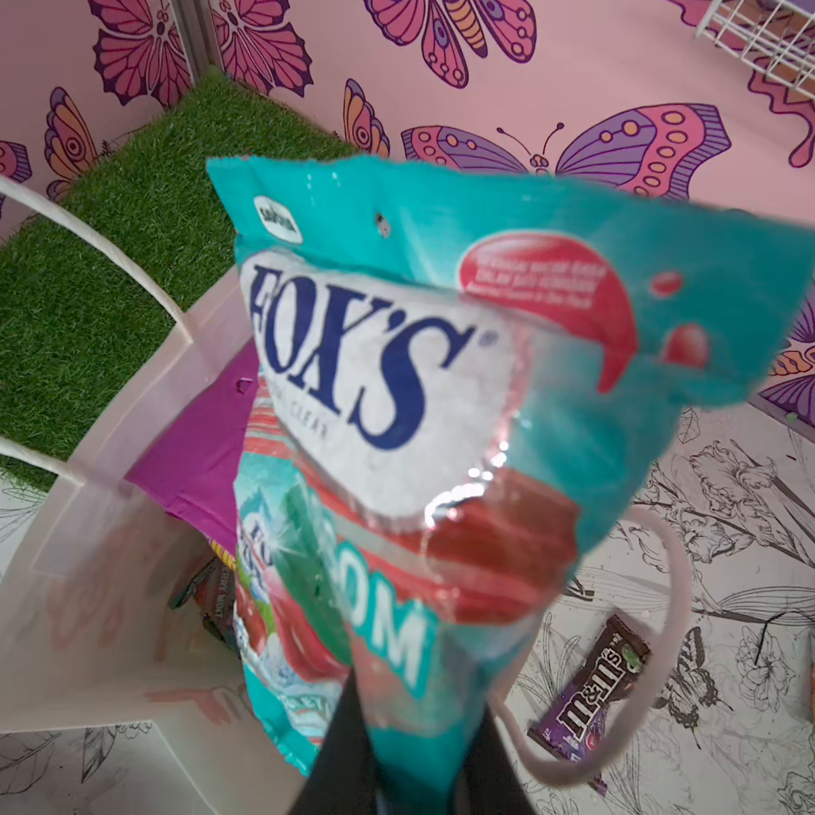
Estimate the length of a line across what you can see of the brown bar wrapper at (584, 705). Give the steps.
True size ≈ 11.5 cm
Edges: (551, 752), (636, 634)
Size in the image = √((636 − 551)² + (752 − 634)²) = 145 px
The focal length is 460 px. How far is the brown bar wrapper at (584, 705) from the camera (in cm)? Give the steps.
Distance from the camera = focal length × true size / size in the image = 460 × 11.5 / 145 = 36.5 cm
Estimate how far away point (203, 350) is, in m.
0.21
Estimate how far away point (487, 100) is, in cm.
46.7
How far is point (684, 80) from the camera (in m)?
0.37
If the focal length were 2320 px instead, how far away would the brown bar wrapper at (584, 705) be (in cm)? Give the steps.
Distance from the camera = focal length × true size / size in the image = 2320 × 11.5 / 145 = 184.0 cm
